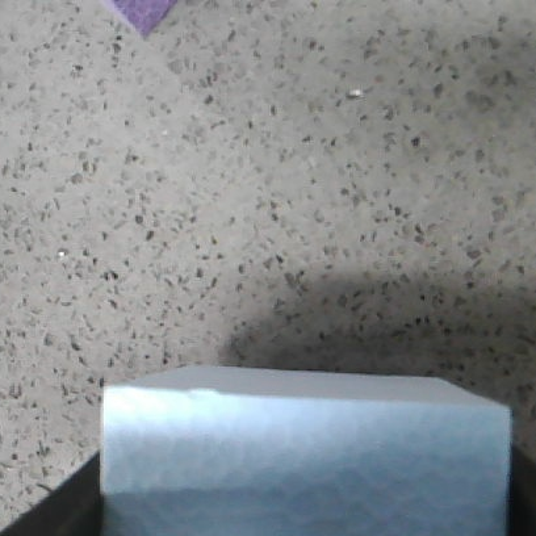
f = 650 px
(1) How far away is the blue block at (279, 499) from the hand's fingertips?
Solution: ~2.2 centimeters.
